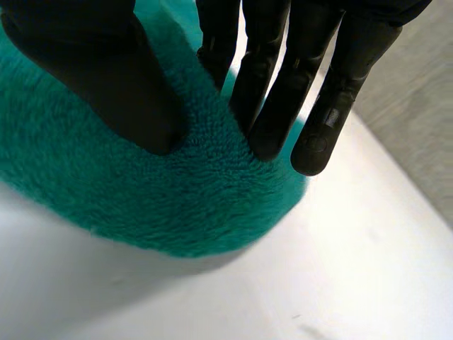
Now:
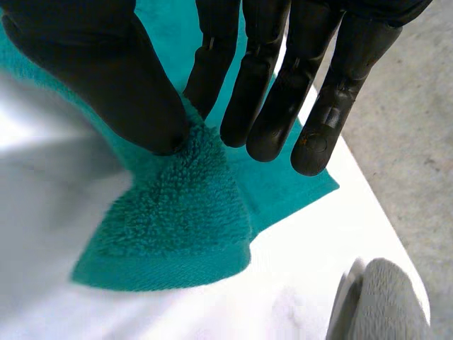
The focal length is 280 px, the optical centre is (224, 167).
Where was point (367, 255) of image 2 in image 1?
out of view
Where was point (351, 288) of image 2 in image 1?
out of view
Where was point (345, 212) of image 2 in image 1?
out of view
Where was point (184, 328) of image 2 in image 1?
out of view
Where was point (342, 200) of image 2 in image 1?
out of view
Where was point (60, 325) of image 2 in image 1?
out of view
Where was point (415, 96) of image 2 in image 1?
out of view
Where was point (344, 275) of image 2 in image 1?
out of view
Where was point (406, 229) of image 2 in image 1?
out of view
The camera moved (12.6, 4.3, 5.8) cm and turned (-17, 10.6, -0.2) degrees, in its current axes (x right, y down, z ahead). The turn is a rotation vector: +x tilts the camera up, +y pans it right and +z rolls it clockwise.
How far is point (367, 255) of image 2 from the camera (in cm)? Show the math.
Match in image 1: out of view, so can't triangulate
Estimated depth ~ 39.5 cm
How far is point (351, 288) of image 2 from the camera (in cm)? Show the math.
Match in image 1: out of view, so can't triangulate
Estimated depth ~ 30.5 cm
